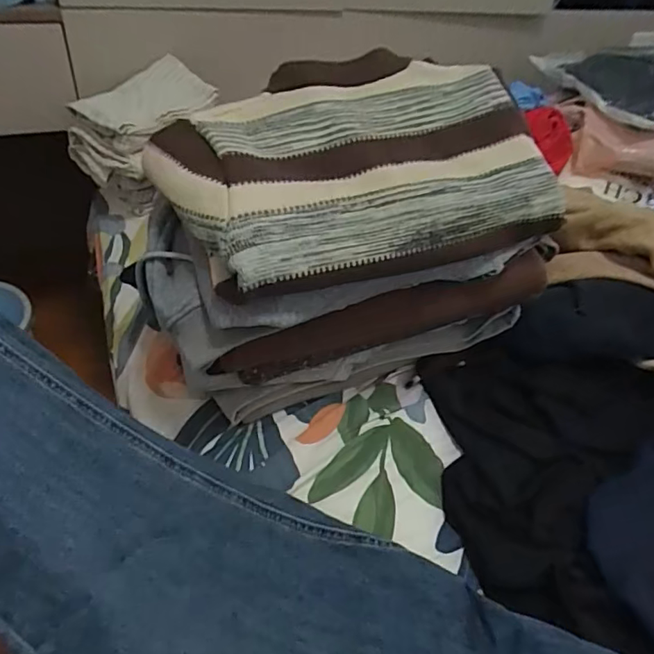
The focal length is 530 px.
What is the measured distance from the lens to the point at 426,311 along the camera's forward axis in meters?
0.582

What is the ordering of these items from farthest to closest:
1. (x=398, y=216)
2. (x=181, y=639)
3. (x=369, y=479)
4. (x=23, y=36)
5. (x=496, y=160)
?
1. (x=23, y=36)
2. (x=369, y=479)
3. (x=496, y=160)
4. (x=398, y=216)
5. (x=181, y=639)

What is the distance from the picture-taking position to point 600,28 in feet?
4.052

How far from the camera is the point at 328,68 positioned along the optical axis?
58.8 centimetres

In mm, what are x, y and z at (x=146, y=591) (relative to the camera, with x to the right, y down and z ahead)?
(-131, 193, 386)

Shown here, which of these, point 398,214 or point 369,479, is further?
point 369,479

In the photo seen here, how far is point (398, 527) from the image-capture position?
57.2 centimetres

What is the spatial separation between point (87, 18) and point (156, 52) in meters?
0.125

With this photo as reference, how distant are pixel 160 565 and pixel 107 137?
697 millimetres

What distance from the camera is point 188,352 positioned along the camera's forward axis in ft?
1.686

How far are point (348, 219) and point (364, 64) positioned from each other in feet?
0.741

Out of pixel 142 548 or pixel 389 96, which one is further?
pixel 389 96

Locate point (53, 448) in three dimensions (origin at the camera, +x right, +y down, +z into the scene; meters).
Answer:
(-0.200, 0.089, 0.388)

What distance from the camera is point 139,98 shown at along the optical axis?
0.949 m

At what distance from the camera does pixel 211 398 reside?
65.5 cm

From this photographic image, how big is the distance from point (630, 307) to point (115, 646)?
2.324ft

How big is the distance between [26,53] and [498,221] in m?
0.784

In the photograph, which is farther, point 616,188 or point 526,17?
point 526,17

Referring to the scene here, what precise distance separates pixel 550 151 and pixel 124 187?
29.58 inches

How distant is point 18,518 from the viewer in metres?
0.338

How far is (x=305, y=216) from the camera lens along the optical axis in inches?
18.84

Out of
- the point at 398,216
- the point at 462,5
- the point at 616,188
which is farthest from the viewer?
the point at 462,5

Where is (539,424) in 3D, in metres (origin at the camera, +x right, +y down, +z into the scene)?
(0.270, 0.124, 0.677)
